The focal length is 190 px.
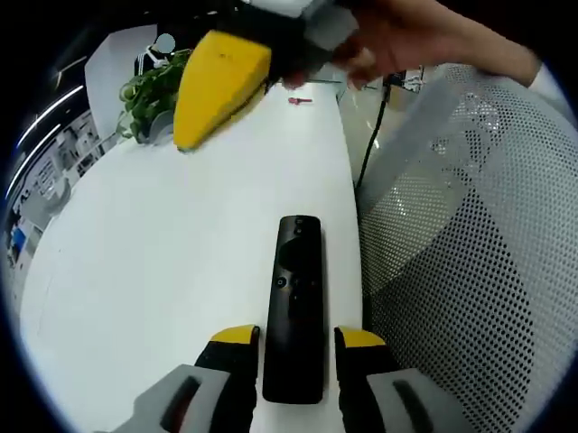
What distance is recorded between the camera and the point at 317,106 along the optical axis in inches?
18.90

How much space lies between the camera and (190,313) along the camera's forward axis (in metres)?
0.127

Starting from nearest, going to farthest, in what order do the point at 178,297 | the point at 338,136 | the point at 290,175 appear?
the point at 178,297, the point at 290,175, the point at 338,136

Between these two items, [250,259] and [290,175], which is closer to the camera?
[250,259]

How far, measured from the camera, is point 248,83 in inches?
1.92

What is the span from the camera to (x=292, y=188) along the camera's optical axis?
0.222 metres

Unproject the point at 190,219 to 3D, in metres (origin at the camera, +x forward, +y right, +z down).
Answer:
(0.194, -0.124, -0.010)

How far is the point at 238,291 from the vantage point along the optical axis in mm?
142

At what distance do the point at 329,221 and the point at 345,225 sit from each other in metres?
0.017

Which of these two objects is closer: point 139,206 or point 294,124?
point 139,206

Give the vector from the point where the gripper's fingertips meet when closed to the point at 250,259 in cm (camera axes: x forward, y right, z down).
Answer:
(3.7, -3.9, -2.4)

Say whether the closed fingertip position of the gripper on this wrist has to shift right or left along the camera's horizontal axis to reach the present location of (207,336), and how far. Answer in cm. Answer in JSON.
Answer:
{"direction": "left", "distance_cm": 6.6}

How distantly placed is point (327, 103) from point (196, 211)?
549 millimetres

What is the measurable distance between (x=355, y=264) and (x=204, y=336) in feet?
0.456

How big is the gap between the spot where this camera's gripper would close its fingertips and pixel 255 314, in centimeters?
3.3

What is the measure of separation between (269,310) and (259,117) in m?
0.455

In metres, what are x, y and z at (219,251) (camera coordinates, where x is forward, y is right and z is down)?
(0.167, -0.074, 0.021)

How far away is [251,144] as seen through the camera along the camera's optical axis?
307 millimetres

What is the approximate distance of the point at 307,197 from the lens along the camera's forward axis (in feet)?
0.698

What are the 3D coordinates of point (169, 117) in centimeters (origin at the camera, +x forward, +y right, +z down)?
(37.8, -36.2, -31.2)

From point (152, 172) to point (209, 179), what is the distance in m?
0.164

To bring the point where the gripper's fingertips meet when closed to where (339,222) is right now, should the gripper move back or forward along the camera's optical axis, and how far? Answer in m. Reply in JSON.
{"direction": "forward", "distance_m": 0.066}

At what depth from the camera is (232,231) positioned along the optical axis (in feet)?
0.597

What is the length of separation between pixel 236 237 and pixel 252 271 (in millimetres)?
41

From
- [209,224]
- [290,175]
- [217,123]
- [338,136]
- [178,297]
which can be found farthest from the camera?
[338,136]

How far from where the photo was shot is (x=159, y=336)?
0.361 ft
